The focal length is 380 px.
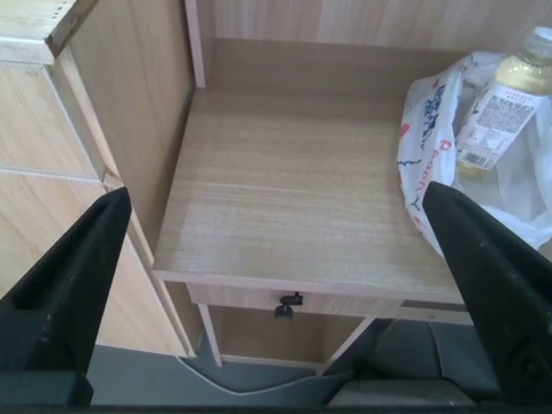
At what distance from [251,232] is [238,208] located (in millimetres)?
38

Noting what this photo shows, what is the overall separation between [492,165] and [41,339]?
544mm

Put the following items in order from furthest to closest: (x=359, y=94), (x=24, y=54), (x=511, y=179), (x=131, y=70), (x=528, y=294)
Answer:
1. (x=359, y=94)
2. (x=511, y=179)
3. (x=131, y=70)
4. (x=24, y=54)
5. (x=528, y=294)

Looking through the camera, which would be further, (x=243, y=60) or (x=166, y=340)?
(x=166, y=340)

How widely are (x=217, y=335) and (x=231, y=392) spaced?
0.899 feet

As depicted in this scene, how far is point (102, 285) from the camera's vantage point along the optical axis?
0.330 feet

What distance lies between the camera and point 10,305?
0.249 ft

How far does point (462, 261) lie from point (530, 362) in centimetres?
3.2

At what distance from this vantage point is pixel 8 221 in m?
0.433

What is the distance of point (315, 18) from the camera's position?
0.654 m

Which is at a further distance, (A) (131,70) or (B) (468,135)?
(B) (468,135)

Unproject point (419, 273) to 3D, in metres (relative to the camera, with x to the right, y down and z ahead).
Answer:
(0.158, 0.075, 0.447)

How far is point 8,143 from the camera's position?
0.316 meters

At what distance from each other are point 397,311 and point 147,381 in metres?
0.740

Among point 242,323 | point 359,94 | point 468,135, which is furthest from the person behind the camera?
point 242,323

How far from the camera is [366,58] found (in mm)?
680

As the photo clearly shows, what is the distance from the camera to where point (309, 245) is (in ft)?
1.493

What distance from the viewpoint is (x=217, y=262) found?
0.430m

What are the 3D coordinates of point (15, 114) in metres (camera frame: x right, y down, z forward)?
(-0.207, -0.074, 0.286)

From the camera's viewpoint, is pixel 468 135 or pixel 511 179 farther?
pixel 511 179

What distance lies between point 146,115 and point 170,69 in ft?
0.326

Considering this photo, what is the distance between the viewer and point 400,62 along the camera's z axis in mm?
678

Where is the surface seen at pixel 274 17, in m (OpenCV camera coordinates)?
(-0.005, -0.318, 0.653)
